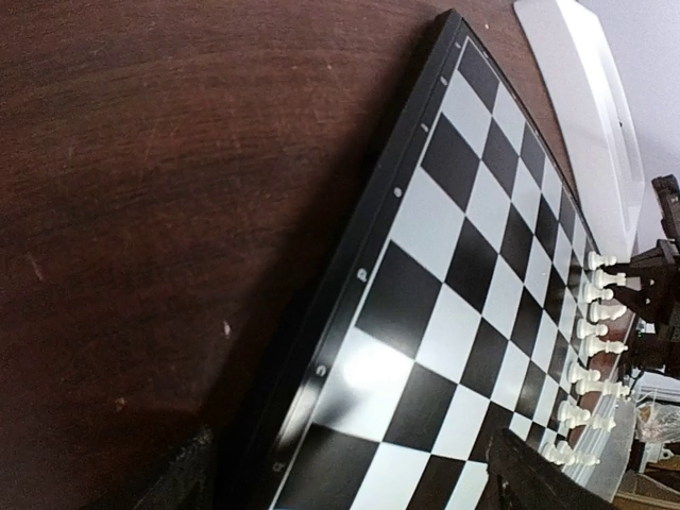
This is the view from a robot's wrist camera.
Is the spot at (466,174) out past 30 cm from the camera?
1) Yes 2) No
2
Estimate the distance that separates the spot at (282,395) and the spot at (398,29).
1) 28.9 cm 2) 87.8 cm 3) 50.3 cm 4) 16.6 cm
4
How much further from the camera does the spot at (499,257) appear to be than the spot at (228,189)?
1) 10.2 cm 2) 17.2 cm 3) 29.0 cm 4) 6.1 cm
4
What's the camera's distance to the spot at (282,395)?
1) 13.8 cm 2) 28.5 cm 3) 19.9 cm 4) 9.6 cm
4
